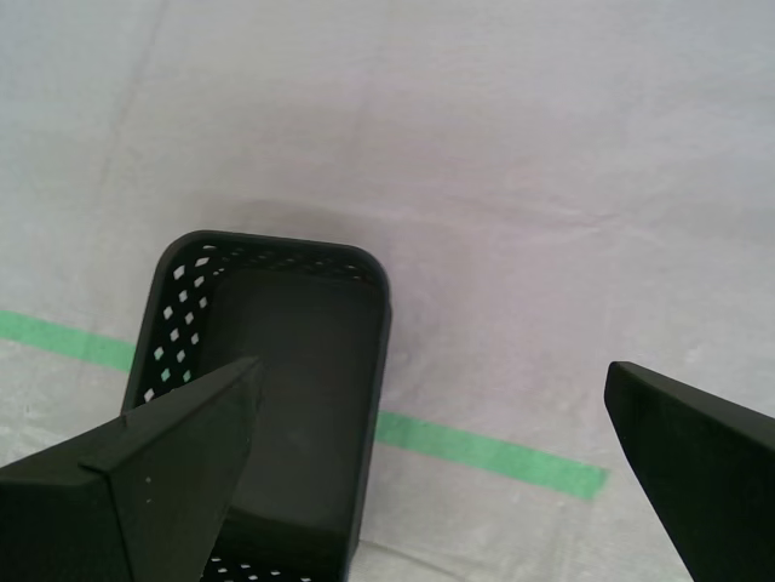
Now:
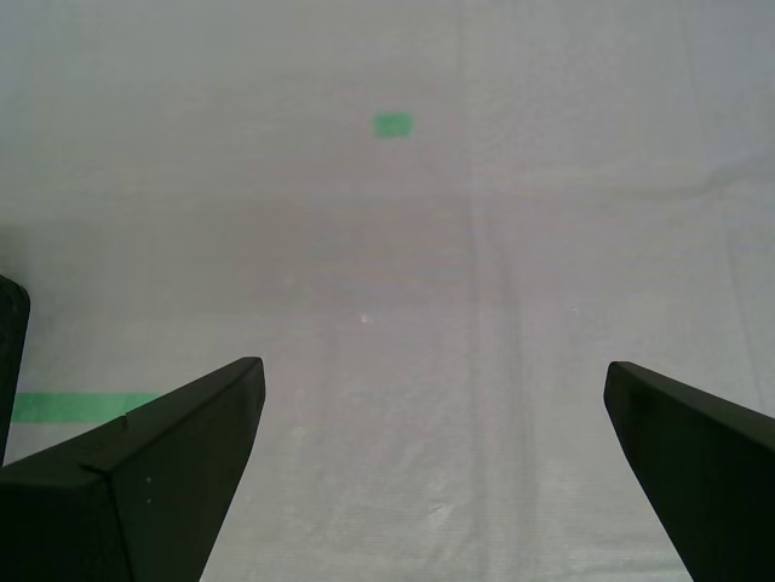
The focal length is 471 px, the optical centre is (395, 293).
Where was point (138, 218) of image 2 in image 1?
[516, 240]
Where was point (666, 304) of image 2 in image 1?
out of view
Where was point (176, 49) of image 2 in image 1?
[563, 32]
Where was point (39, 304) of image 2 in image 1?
[403, 318]
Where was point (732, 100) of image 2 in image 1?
out of view
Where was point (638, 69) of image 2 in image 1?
out of view
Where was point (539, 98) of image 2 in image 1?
out of view
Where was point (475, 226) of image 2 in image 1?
out of view
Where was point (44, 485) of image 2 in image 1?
on the gripper
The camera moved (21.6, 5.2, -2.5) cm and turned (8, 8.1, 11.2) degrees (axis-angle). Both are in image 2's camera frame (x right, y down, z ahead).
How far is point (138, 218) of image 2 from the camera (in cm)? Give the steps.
In image 1: (516, 240)
Lens distortion: small
With the camera's turn undone = (516, 240) rotated by (-8, -8.1, -11.2) degrees = (441, 291)
Shift in x = 441 − 138 = 303 px
Pixels from centre = 441 − 395 = 46 px
Depth = (focal length × move right − pixels from centre × move ahead) ÷ shift = (471 × 21.6 − 46 × (-2.5)) ÷ 303 = (10173.6 − (-115)) ÷ 303 = 10288.6 ÷ 303 = 34.0 cm
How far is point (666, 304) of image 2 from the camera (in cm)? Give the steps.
In image 1: out of view, so can't triangulate
Depth ≈ 29.9 cm
